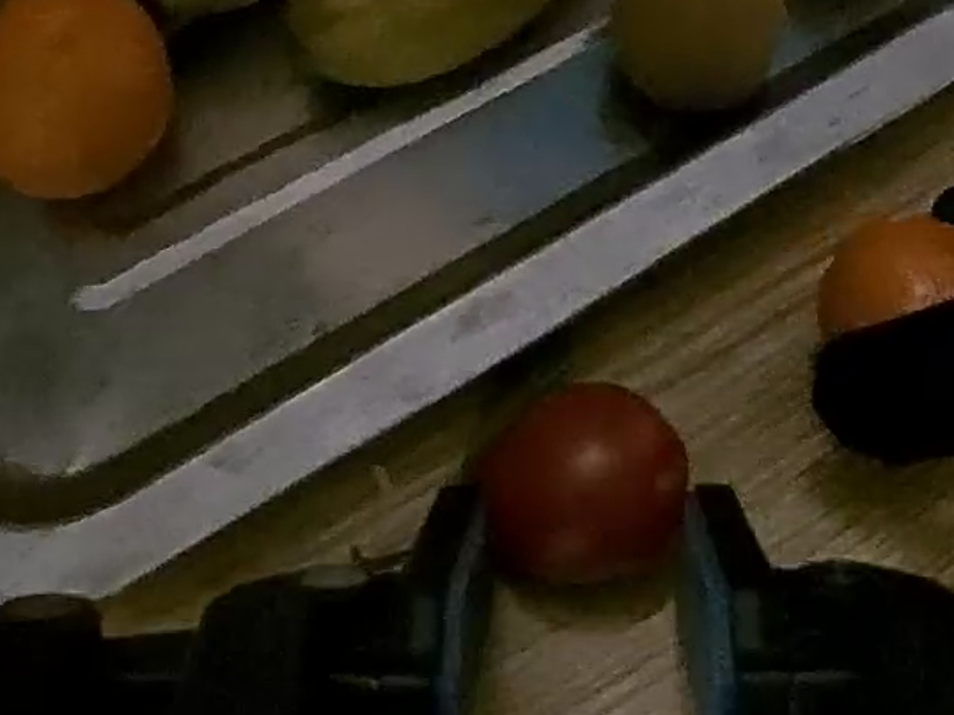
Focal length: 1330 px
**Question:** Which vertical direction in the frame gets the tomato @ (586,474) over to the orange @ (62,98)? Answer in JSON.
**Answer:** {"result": "up"}

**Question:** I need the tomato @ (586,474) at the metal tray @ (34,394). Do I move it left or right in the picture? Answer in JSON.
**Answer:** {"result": "left"}

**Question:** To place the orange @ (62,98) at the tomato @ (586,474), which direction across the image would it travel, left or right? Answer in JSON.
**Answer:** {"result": "right"}

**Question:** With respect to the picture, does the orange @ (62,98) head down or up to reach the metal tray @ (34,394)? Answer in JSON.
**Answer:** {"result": "down"}

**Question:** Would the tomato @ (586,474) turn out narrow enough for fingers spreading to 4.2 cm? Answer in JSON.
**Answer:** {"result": true}

